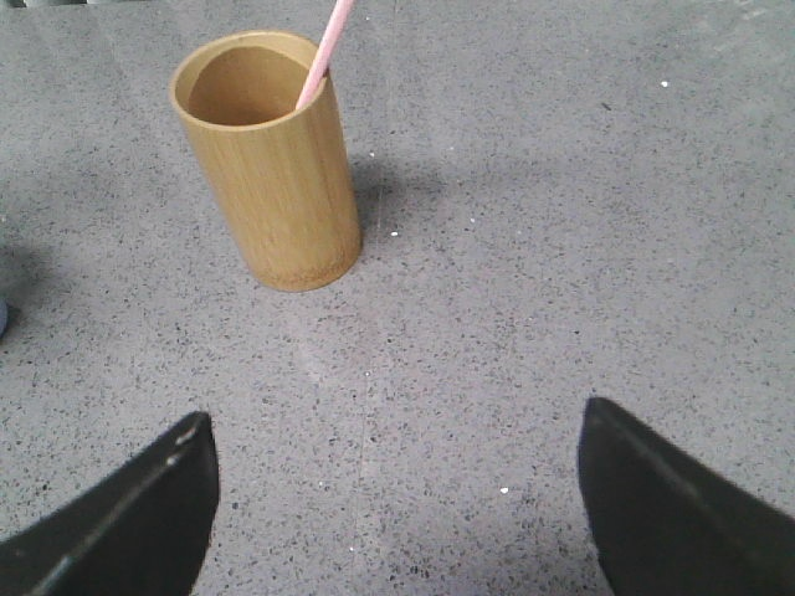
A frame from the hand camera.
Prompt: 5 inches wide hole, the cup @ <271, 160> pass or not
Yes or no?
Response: Yes.

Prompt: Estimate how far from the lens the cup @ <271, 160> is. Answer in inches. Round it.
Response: 12 inches.

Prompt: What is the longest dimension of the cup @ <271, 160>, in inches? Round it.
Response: 6 inches.

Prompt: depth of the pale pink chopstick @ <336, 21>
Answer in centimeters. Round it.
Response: 27 centimeters.

